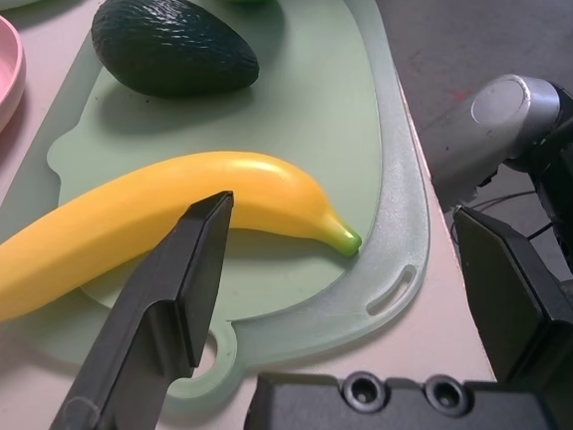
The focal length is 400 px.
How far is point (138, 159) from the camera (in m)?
0.222
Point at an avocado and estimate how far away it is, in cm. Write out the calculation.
Position in the image: (161, 45)
Endpoints: (93, 44), (247, 44)
Apparent size = 247 - 93 = 154 px
Physical size ≈ 8.7 cm
Distance = focal length * physical size / apparent size = 400 * 8.7 / 154 = 22.6 cm
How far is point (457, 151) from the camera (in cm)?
47.0
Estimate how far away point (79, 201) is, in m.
0.169
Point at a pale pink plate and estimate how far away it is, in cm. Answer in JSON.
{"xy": [8, 56], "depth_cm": 26.3}
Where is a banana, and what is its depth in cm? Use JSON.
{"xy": [115, 222], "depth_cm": 16.4}
